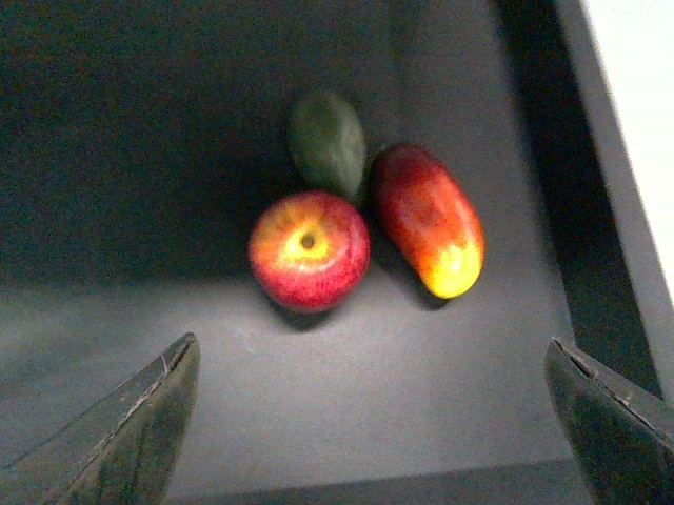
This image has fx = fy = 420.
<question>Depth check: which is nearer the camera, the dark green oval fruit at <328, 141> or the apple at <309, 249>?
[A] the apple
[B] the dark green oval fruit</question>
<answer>[A]</answer>
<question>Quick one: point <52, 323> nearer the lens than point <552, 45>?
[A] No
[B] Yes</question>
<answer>[B]</answer>
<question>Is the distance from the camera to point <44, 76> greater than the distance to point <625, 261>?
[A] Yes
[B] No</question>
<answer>[A]</answer>
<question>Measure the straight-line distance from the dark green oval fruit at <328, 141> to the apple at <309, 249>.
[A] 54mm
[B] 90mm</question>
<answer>[B]</answer>
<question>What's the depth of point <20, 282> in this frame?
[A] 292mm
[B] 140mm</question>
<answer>[A]</answer>
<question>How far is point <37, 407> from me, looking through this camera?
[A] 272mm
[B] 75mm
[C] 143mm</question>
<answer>[A]</answer>
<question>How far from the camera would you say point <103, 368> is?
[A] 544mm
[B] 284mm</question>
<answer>[B]</answer>
